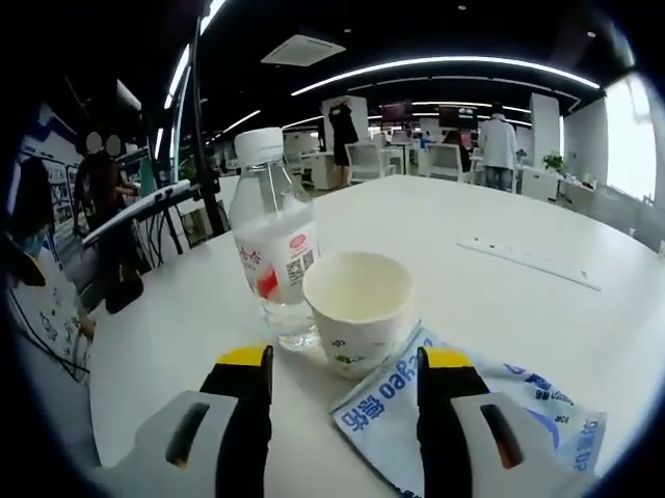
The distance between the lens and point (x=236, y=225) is 131mm.
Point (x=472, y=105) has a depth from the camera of 3721mm.
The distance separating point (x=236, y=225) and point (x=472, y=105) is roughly 6029mm.
